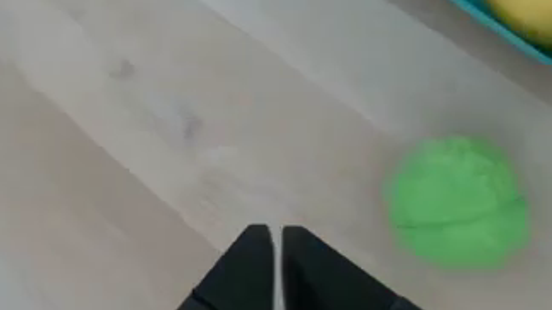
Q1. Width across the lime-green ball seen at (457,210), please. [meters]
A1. 0.047 m wide.

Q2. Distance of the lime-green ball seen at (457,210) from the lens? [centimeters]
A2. Roughly 19.2 cm.

